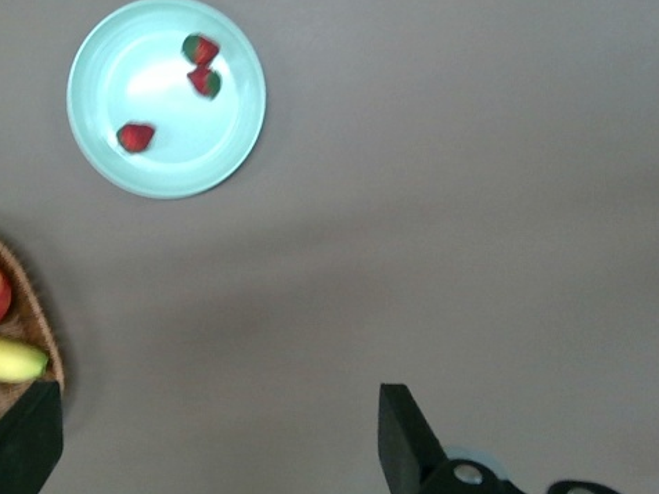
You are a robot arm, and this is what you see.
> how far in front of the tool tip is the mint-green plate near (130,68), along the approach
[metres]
Roughly 0.402 metres.
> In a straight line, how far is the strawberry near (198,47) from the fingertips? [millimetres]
Around 417 millimetres to the strawberry near (198,47).
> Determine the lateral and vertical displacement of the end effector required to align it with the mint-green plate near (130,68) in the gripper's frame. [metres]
Shift 0.119 metres left and 0.154 metres up.
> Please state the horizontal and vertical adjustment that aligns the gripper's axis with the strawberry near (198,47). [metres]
The gripper should go 0.047 metres left and 0.171 metres up.
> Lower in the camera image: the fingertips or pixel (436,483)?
In the camera image, pixel (436,483) appears lower than the fingertips.
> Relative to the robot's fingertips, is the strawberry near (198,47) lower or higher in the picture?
The strawberry near (198,47) is higher in the picture.
